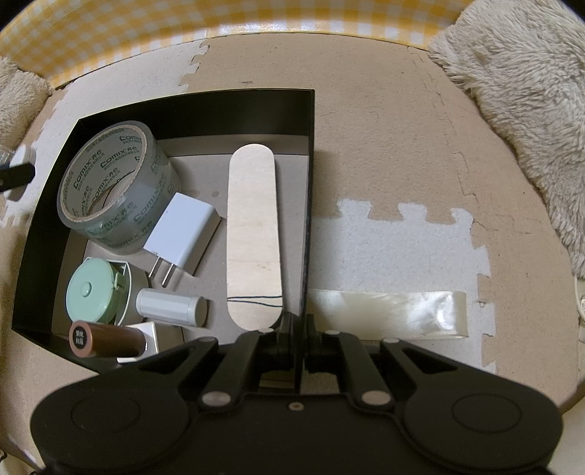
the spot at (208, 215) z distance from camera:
0.17 m.
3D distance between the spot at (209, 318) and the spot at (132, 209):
0.09 m.
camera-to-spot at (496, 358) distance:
0.16 m.
